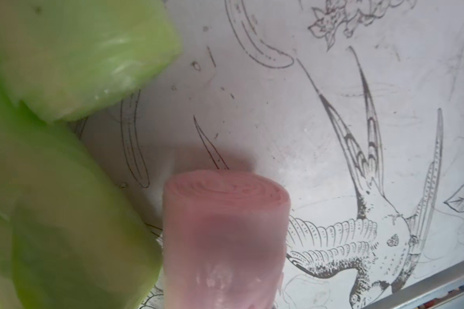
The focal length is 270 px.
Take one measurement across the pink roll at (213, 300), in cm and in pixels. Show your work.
Real size ≈ 4.6 cm
Edges: (164, 300), (273, 302)
Size in the image = √((273 - 164)² + (302 - 300)²) = 109 px
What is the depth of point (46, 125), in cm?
8.7
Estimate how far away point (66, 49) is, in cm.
6.9
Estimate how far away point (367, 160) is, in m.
0.147
